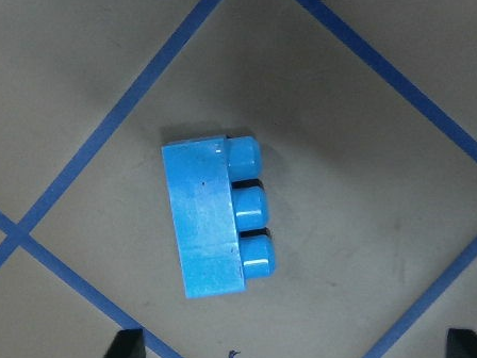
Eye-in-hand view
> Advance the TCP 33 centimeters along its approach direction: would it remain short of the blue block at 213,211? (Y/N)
N
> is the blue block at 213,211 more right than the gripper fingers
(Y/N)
N
